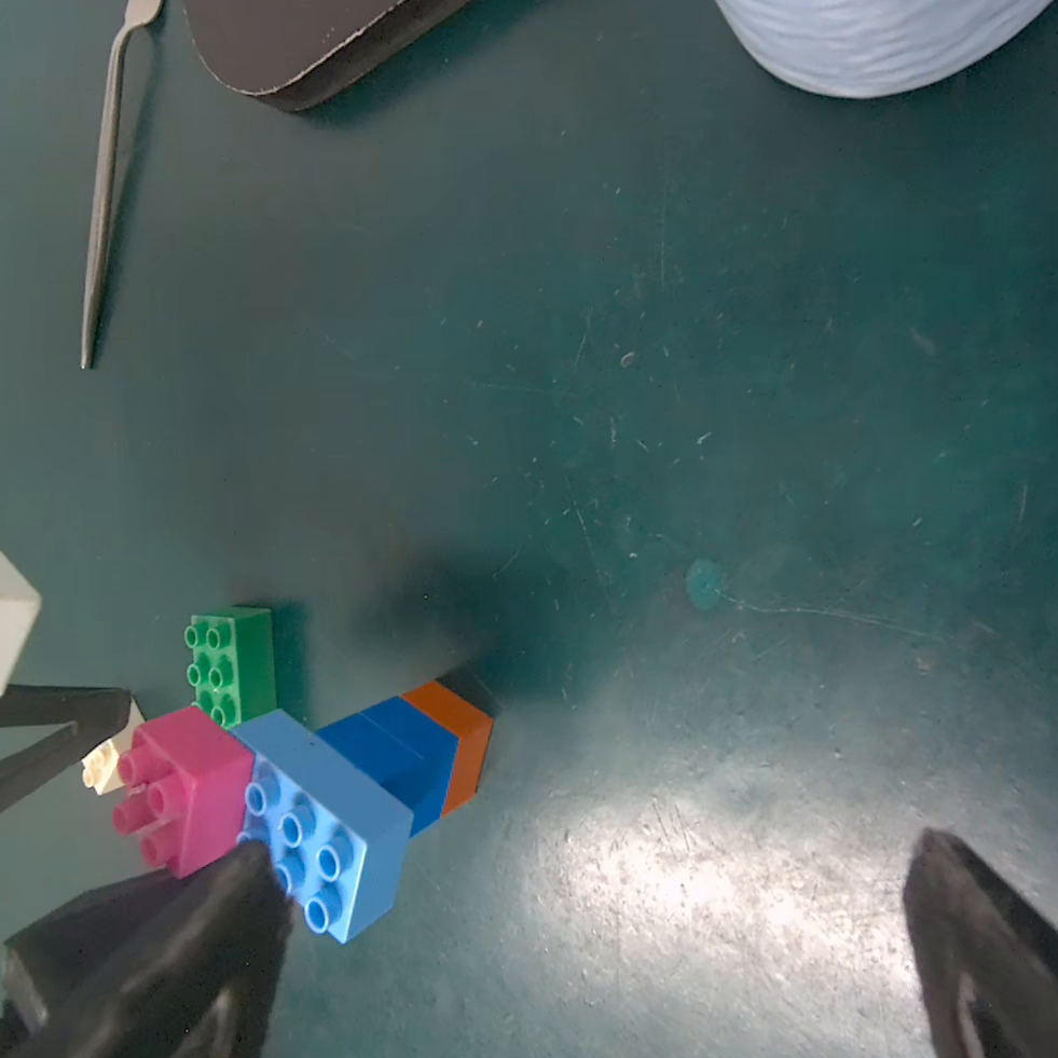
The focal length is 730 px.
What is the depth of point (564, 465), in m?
0.258
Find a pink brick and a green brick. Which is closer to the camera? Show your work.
Pink brick: pixel (183, 768), depth ≈ 21.1 cm
Green brick: pixel (227, 637), depth ≈ 32.6 cm
Compare the depths: 21.1 < 32.6
Answer: pink brick
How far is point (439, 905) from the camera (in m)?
0.291
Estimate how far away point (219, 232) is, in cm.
35.5
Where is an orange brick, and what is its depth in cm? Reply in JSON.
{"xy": [435, 701], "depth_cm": 27.2}
